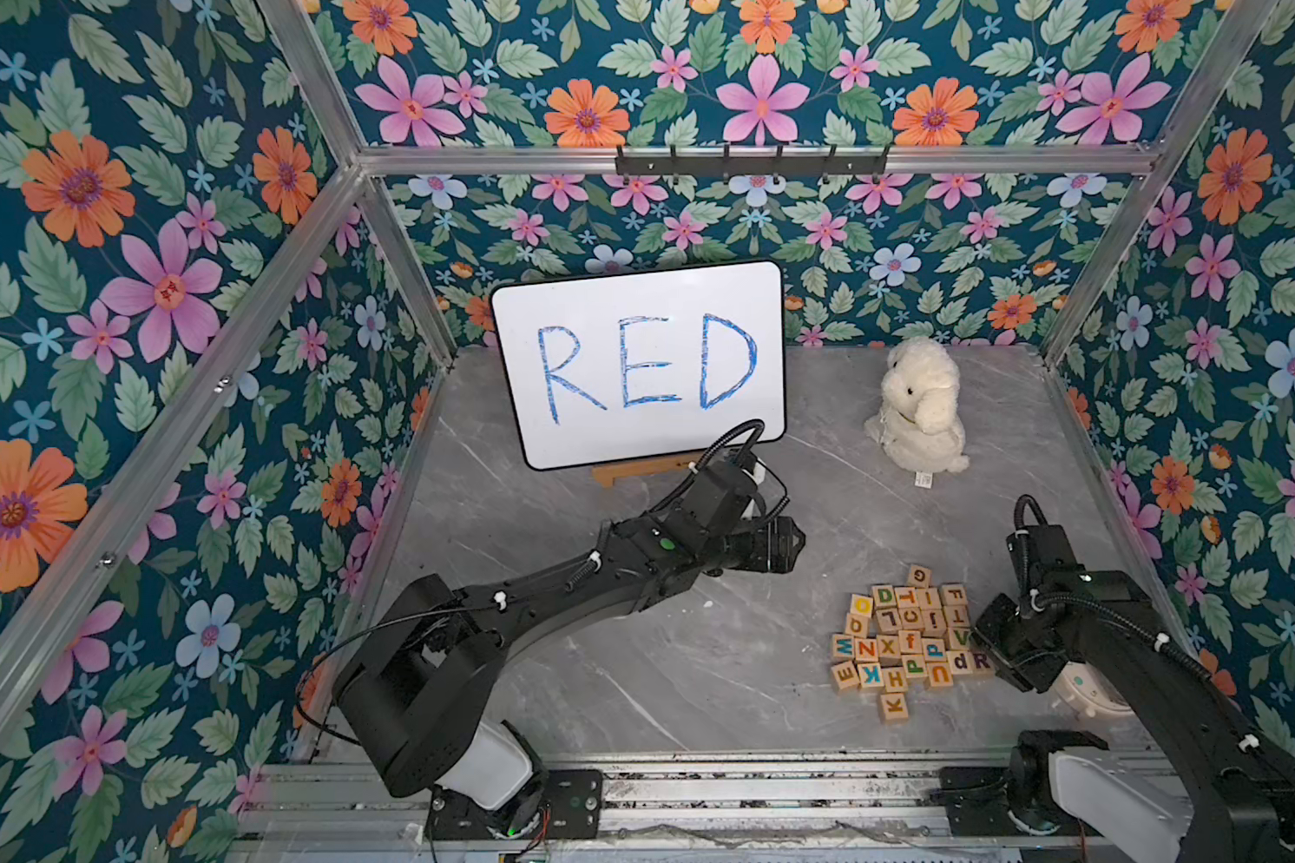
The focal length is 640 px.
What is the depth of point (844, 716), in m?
0.819
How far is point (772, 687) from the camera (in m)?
0.843
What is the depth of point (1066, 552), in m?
0.689
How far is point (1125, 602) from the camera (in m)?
0.584
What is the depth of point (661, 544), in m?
0.627
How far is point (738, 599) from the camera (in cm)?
92.0
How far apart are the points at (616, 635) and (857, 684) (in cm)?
33.1
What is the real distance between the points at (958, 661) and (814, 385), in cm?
53.2
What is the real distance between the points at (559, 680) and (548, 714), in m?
0.042
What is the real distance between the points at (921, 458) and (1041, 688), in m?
0.377
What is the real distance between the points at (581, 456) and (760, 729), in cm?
46.6
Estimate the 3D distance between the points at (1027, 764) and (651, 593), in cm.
44.2
